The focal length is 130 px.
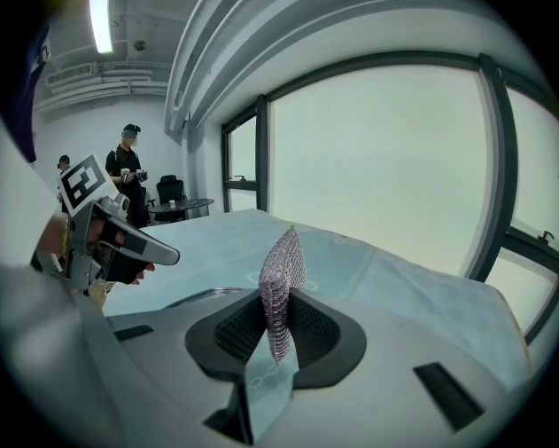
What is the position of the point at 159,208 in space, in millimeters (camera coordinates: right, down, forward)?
(-1401, -185, 1252)

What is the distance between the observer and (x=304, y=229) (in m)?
0.608

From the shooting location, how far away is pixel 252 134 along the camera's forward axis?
1303mm

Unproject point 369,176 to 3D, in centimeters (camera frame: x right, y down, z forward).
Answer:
(52.2, -27.0, 66.5)

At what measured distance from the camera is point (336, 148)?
2.510ft

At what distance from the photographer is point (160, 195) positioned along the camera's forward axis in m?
1.991

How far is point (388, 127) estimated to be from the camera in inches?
20.07

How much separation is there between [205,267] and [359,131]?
0.994 meters

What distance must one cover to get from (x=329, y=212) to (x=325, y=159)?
1.217 ft

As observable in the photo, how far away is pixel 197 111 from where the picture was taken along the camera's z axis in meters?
1.445

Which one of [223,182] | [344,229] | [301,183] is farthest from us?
[223,182]

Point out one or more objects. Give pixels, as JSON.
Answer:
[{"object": "silvery mesh scrubber", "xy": [281, 279]}]

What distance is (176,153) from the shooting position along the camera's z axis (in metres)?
2.011

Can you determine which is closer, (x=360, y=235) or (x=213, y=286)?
(x=213, y=286)

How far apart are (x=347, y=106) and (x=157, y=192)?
3.079m

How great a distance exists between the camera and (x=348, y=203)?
79.7cm

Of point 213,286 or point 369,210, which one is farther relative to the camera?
point 369,210

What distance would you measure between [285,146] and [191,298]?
3.897ft
